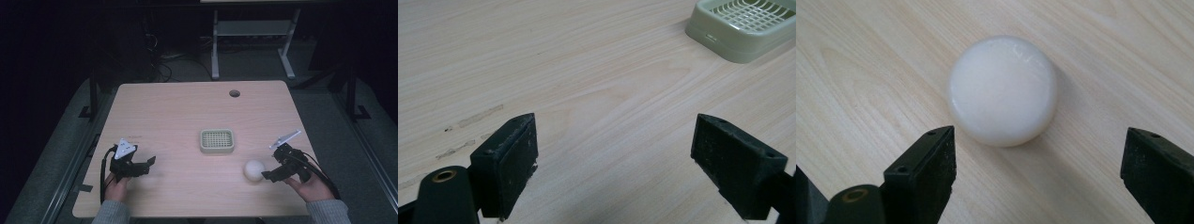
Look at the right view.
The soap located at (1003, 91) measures sixty-one millimetres across.
